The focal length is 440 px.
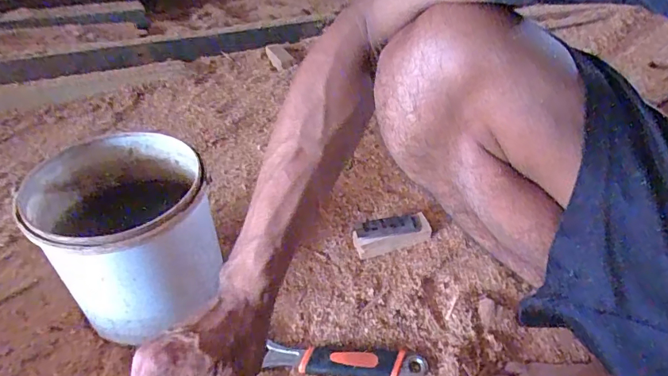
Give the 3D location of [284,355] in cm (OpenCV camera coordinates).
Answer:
(-5.6, 19.2, 49.8)

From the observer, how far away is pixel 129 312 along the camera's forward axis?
1.557 ft

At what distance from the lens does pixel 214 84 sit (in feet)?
3.47

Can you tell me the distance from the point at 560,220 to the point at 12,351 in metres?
0.58

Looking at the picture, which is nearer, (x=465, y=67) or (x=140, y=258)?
(x=465, y=67)

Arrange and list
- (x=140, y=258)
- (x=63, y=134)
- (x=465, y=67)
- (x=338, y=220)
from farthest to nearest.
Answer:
(x=63, y=134) → (x=338, y=220) → (x=140, y=258) → (x=465, y=67)

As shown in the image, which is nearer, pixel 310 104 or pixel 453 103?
pixel 453 103

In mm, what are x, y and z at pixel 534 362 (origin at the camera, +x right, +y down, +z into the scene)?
(235, 205, 503)

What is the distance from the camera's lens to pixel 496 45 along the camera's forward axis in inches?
10.37

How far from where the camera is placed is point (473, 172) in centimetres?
29.8

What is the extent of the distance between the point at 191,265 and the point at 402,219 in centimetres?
29.2

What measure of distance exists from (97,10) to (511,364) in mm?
1807

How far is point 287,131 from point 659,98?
2.745 feet

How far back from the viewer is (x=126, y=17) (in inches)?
65.13

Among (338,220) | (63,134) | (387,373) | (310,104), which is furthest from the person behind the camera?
(63,134)

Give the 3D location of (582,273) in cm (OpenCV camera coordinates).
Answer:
(17.6, 6.0, 30.6)

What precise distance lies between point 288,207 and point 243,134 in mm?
580

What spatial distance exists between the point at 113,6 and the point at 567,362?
1.77 meters

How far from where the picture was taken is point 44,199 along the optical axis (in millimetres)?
482

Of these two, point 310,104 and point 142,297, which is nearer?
point 310,104

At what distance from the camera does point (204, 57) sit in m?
1.13

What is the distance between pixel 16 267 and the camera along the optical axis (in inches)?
24.11

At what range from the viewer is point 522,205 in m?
0.30
